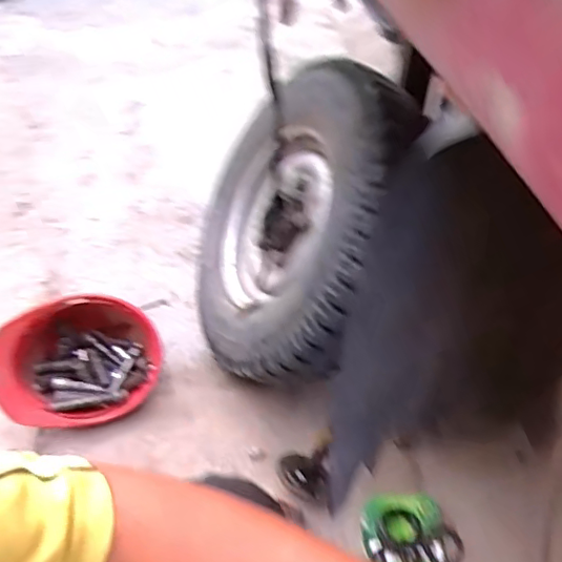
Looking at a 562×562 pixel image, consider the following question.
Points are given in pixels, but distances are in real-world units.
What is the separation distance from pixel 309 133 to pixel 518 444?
24.83 inches

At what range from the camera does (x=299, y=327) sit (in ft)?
2.875

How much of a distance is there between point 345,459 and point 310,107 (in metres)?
0.772

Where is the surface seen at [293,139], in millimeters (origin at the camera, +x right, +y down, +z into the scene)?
(23, -253, 1099)

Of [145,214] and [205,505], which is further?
[145,214]

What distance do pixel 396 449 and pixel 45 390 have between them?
63.0 cm

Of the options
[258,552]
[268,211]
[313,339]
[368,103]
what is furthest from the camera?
[268,211]

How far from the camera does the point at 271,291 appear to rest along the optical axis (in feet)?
3.417

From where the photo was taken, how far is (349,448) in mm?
377

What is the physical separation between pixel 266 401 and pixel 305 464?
158mm

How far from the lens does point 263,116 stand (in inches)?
46.55

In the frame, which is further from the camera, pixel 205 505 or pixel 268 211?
pixel 268 211

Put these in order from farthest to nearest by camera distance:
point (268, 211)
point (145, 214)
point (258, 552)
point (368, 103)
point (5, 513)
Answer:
point (145, 214)
point (268, 211)
point (368, 103)
point (258, 552)
point (5, 513)

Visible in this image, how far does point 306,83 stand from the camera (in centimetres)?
105.2

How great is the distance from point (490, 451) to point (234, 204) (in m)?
0.687

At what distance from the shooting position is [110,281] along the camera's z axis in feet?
4.640

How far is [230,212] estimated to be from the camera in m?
1.265

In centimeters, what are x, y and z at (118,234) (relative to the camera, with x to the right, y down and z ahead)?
(-42.6, -12.0, 158.6)

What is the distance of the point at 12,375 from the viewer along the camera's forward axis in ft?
3.485

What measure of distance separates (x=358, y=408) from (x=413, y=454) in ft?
2.387

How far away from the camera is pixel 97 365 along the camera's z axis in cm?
111.4

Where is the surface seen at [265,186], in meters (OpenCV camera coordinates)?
(-0.030, -0.181, 1.173)
